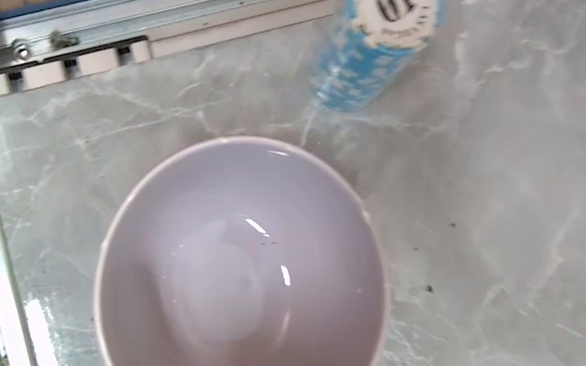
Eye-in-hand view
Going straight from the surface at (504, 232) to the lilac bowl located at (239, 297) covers 0.148 meters.
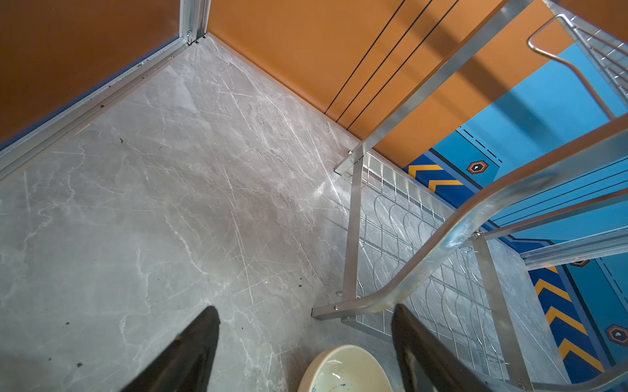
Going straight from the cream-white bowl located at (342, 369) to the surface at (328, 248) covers 0.152 meters.
